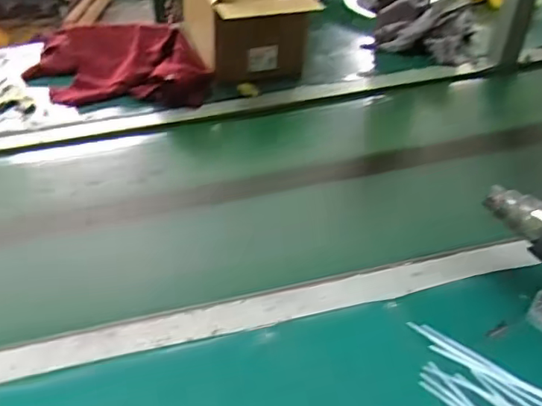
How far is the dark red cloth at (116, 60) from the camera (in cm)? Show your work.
Opposite edges: (21, 75), (211, 74)
True size ≈ 33.7 cm
Apparent size = sqrt((211 - 21)^2 + (75 - 74)^2) = 190 px
Focal length ≈ 540 px
Distance = focal length * true size / apparent size = 540 * 33.7 / 190 = 95.8 cm
